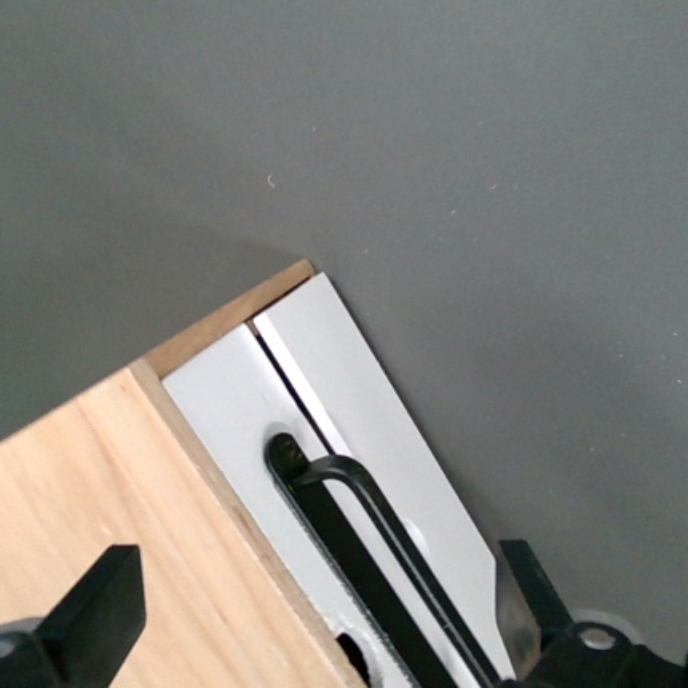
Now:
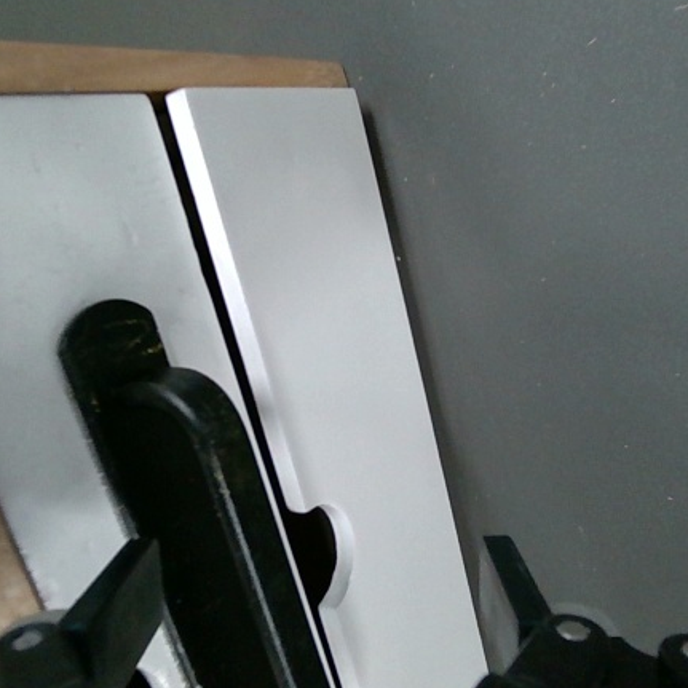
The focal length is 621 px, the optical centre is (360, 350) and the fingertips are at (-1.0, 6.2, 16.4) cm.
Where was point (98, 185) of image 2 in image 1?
[246, 378]
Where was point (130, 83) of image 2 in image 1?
[237, 320]
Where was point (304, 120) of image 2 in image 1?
[311, 303]
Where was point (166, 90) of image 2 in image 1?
[251, 316]
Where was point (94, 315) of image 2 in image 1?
[273, 444]
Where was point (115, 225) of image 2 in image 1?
[259, 396]
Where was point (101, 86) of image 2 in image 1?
[229, 327]
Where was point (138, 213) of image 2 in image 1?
[264, 386]
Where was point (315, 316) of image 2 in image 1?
[358, 413]
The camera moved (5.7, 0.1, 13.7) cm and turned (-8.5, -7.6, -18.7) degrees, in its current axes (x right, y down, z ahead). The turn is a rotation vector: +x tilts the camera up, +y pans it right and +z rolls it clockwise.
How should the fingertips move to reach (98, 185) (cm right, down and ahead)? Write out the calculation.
Same point in image 1: (246, 378)
Lens distortion: small
With the camera's turn undone = (246, 378) rotated by (8.5, 7.6, 18.7) degrees = (340, 263)
Disparity in x = 340 − 98 = 242 px
Pixels from centre = 340 − 360 = -20 px
Depth = (focal length × move right − pixels from centre × move ahead) ÷ disparity = (621 × 5.7 − (-20) × 13.7) ÷ 242 = (3539.7 − (-274)) ÷ 242 = 3813.7 ÷ 242 = 15.8 cm
Right of the camera = (x − centre x) × depth ÷ focal length = (98 − 360) × 15.8 ÷ 621 = -6.7 cm
Down from the camera = (y − centre y) × depth ÷ focal length = (185 − 350) × 15.8 ÷ 621 = -4.2 cm
From the fingertips = (right, down, depth) − fingertips = (-6.7, -4.2, 15.8) − (-1.0, 6.2, 16.4) = (-5.7, -10.4, -0.6) cm
Would closing now pinch that exact spot? no
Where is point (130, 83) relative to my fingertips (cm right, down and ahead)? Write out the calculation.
Same point in image 1: (237, 320)
Lens distortion: small
With the camera's turn undone = (237, 320) rotated by (8.5, 7.6, 18.7) degrees = (349, 204)
Disparity in x = 349 − 130 = 219 px
Pixels from centre = 349 − 360 = -11 px
Depth = (focal length × move right − pixels from centre × move ahead) ÷ disparity = (621 × 5.7 − (-11) × 13.7) ÷ 219 = (3539.7 − (-150.7)) ÷ 219 = 3690.4 ÷ 219 = 16.9 cm
Right of the camera = (x − centre x) × depth ÷ focal length = (130 − 360) × 16.9 ÷ 621 = -6.3 cm
Down from the camera = (y − centre y) × depth ÷ focal length = (83 − 350) × 16.9 ÷ 621 = -7.3 cm
From the fingertips = (right, down, depth) − fingertips = (-6.3, -7.3, 16.9) − (-1.0, 6.2, 16.4) = (-5.3, -13.5, 0.5) cm
Would closing now pinch that exact spot? no
